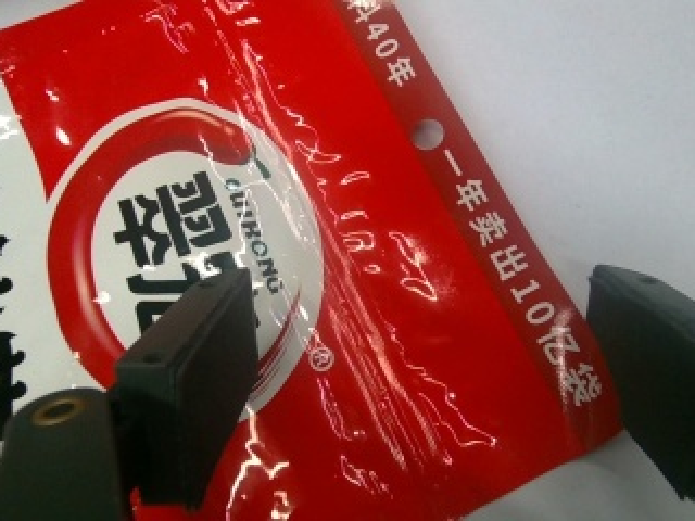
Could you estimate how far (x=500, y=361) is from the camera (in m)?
0.105

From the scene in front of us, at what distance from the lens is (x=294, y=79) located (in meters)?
0.132

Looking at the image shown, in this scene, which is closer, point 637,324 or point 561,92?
point 637,324

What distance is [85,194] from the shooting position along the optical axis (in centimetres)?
12.7

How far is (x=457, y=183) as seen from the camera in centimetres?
12.0

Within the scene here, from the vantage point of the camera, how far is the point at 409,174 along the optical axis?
12.1 centimetres

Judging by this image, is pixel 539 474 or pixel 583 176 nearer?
pixel 539 474

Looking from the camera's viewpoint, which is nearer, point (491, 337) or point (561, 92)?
point (491, 337)

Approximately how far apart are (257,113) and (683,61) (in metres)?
0.124

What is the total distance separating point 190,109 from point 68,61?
0.137 feet

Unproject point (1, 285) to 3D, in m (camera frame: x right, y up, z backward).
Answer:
(-0.085, -0.006, -0.121)

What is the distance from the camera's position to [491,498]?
96 mm

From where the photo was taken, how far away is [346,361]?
4.22 inches

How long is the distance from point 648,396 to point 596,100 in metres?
0.090

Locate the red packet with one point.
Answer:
[246, 196]

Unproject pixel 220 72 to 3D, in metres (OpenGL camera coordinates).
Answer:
(-0.036, 0.053, -0.135)

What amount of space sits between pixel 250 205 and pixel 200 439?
0.219 feet

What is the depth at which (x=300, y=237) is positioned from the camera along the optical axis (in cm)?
11.8
